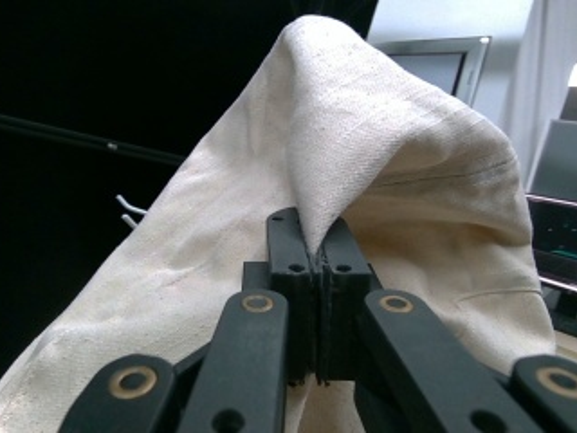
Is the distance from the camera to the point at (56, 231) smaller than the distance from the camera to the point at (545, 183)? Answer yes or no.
Yes.
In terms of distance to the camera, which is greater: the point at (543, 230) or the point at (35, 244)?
The point at (543, 230).
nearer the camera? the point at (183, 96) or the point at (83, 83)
The point at (83, 83).
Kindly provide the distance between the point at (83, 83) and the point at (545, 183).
206 cm.
